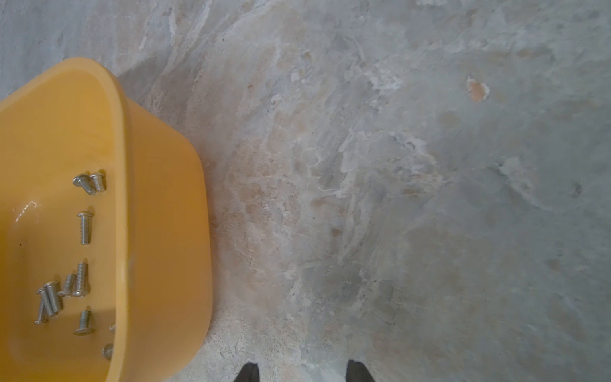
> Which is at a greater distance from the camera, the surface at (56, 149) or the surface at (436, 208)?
the surface at (56, 149)
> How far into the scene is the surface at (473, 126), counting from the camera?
125 mm
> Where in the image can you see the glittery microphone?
I'd need a view that shows the glittery microphone, and this one doesn't.
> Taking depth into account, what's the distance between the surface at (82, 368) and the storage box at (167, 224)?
160 mm
